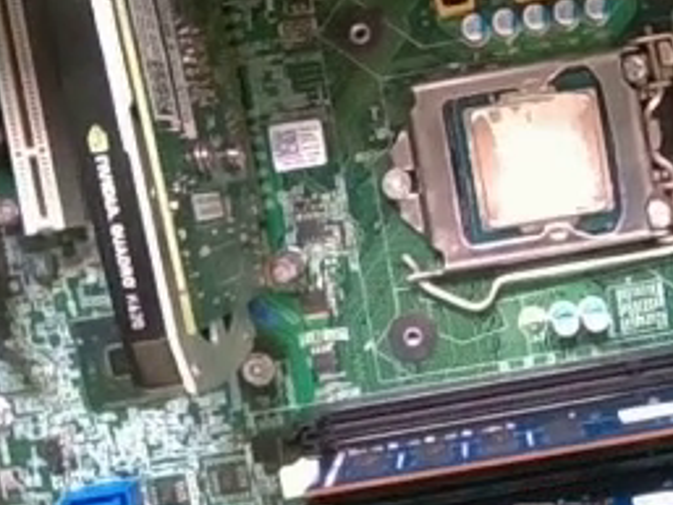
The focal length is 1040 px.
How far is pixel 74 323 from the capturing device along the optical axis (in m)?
0.267

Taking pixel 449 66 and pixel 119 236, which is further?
pixel 449 66

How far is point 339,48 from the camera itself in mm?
254

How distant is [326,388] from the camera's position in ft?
0.857

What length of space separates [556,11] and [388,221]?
65mm

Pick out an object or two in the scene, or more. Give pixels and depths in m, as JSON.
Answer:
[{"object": "bare processor socket", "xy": [538, 166], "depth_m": 0.246}, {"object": "long card", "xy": [119, 147], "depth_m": 0.190}]

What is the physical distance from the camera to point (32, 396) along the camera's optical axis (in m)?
0.271

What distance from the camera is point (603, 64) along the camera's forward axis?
24.3 centimetres

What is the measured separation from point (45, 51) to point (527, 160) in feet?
0.386

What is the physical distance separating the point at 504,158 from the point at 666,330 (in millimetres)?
59

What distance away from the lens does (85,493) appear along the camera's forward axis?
0.266 meters

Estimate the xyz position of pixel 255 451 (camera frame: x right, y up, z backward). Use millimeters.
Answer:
(-18, -46, -247)

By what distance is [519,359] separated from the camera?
0.834ft

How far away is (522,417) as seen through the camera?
0.814 feet

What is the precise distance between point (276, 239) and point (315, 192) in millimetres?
15

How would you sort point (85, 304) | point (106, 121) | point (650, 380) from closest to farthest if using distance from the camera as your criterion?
point (106, 121) < point (650, 380) < point (85, 304)

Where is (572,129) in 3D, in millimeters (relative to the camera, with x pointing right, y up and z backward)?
(57, 30, -244)

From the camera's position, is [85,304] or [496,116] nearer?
[496,116]
